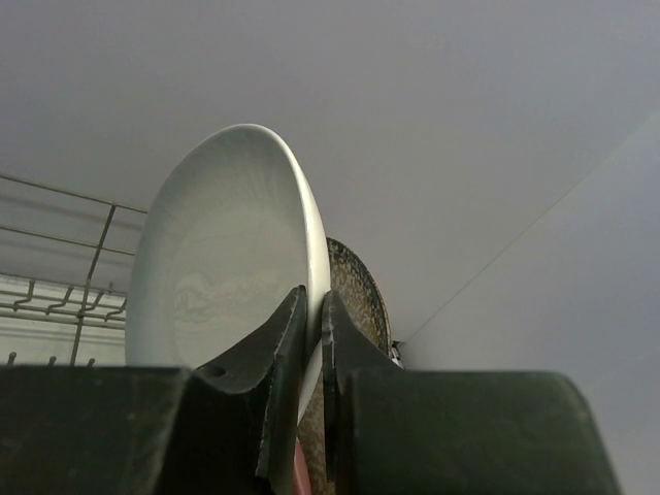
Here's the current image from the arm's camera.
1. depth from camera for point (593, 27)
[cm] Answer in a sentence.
From the lens, point (593, 27) is about 44.4 centimeters away.
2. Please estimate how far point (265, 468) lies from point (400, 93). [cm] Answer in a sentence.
The distance from point (265, 468) to point (400, 93) is 44.3 centimeters.
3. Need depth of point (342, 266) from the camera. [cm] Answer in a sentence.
The camera sees point (342, 266) at a depth of 36.3 centimeters.
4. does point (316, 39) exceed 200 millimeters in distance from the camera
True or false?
true
